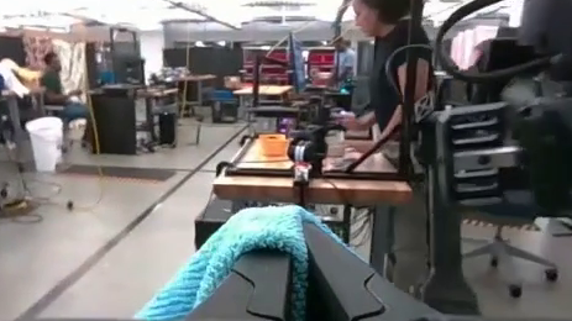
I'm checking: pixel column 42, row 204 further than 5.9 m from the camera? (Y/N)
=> N
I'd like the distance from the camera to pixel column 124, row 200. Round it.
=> Estimated at 3.8 m.
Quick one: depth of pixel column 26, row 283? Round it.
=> That's 2.4 m.
